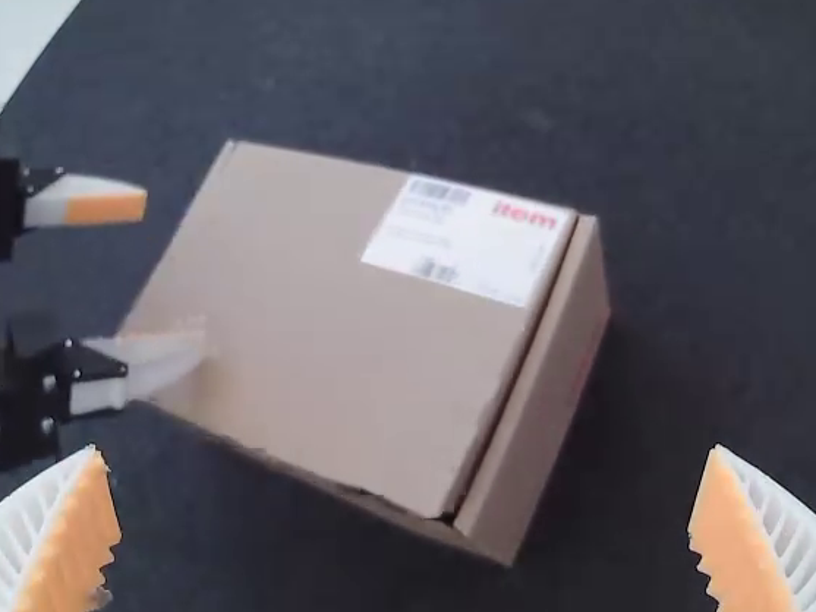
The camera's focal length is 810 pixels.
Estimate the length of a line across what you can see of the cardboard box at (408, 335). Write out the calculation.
True size ≈ 19.0 cm
Edges: (173, 239), (576, 404)
Apparent size = √((576 − 173)² + (404 − 239)²) = 435 px
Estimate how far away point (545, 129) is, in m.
0.42
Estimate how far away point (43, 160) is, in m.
0.56
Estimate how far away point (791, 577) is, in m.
0.09
